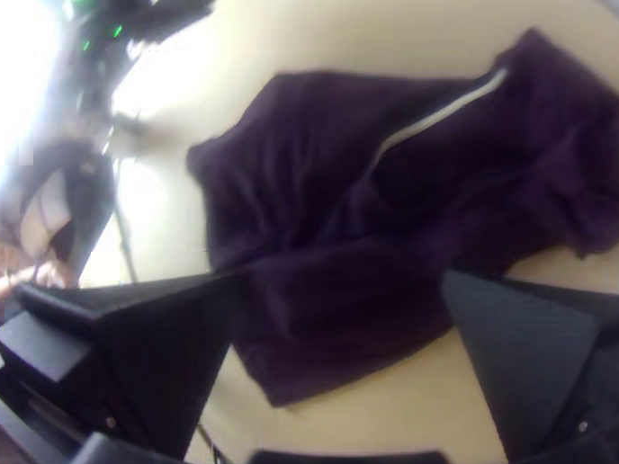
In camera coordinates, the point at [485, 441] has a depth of 204 millimetres.
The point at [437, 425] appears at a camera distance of 228 millimetres.
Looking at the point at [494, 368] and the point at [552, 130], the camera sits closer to the point at [494, 368].
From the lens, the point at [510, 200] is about 200 millimetres away.
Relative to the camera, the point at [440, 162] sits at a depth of 226 millimetres.
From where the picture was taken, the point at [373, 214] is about 245 millimetres away.
